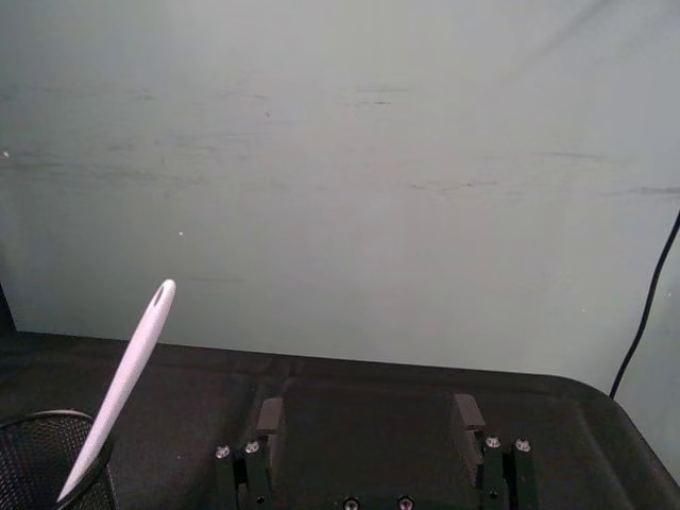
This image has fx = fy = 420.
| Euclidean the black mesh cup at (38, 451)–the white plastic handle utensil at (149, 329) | 11 cm. |
